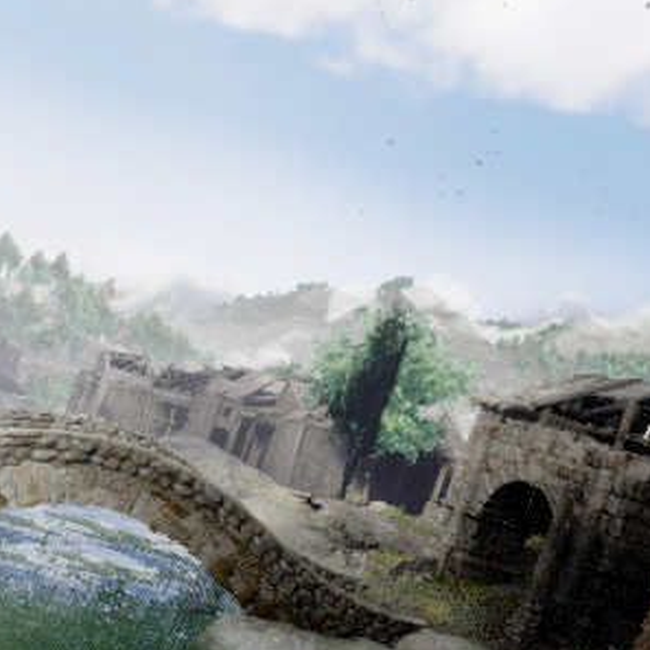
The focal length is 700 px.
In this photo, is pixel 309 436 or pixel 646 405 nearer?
pixel 646 405

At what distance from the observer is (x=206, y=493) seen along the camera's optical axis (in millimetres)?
16935

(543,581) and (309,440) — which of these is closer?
(543,581)

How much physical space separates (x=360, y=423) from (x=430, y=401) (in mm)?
4447

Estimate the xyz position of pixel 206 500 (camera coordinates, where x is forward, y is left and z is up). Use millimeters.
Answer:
(16940, 2990, -4472)

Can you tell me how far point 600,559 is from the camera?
21097 millimetres

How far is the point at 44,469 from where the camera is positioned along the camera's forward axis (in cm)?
1519

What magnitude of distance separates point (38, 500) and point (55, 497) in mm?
390

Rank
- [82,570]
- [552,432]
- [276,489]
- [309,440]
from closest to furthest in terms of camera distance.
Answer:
[82,570], [552,432], [276,489], [309,440]

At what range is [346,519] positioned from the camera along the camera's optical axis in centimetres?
3551

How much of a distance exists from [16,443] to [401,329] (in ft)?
105

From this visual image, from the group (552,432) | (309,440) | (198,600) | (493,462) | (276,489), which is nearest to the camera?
(198,600)

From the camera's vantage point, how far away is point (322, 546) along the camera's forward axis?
92.5 ft

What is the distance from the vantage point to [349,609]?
18781mm

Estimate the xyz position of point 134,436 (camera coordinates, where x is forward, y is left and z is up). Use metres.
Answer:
(19.79, 5.60, -3.35)

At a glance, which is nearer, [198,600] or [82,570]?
[198,600]

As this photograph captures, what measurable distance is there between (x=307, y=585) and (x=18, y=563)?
9313 millimetres

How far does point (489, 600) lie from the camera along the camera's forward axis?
23491 millimetres

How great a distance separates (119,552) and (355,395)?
2346 centimetres

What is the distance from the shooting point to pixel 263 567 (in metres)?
17.6

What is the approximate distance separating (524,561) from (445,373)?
14.2 m

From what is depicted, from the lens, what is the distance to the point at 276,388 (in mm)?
64424

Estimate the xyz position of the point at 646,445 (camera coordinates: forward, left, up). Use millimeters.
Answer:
(33525, -14761, -5877)
